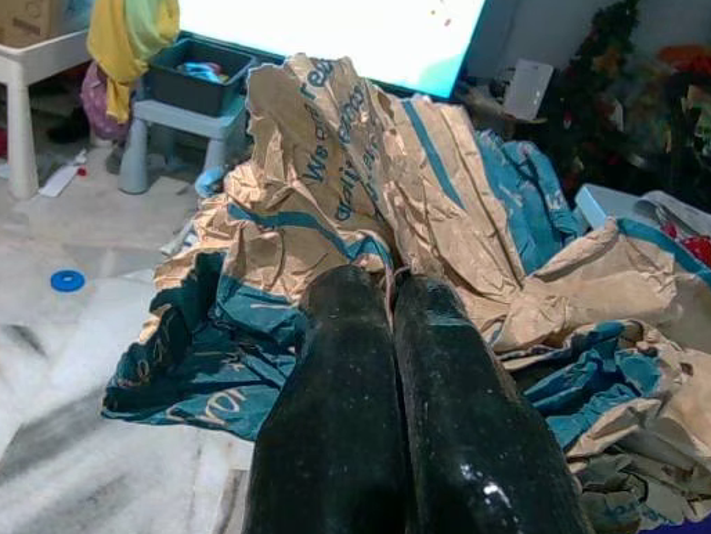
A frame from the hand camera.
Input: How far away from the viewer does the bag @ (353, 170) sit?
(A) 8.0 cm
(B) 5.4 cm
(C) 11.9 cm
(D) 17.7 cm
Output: (C)
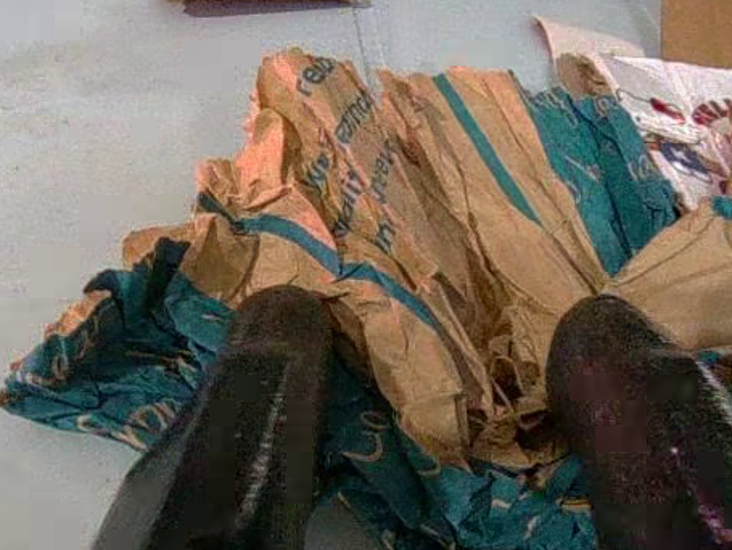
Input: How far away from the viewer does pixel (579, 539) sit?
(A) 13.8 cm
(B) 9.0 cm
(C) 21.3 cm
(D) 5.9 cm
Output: (B)
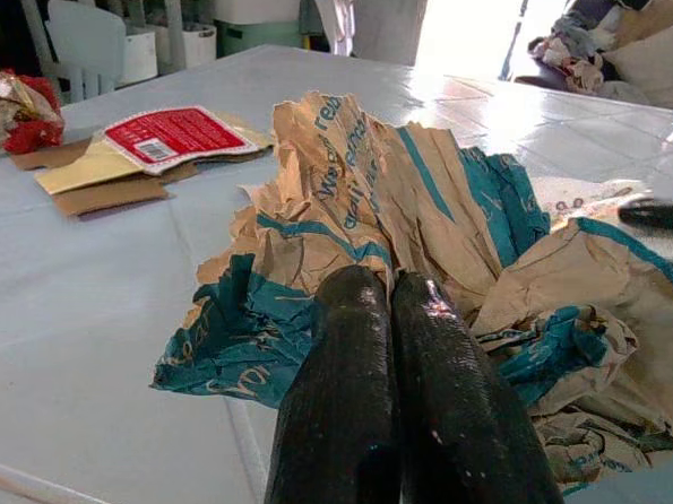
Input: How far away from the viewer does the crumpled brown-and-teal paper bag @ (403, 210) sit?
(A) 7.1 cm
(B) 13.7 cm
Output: (B)
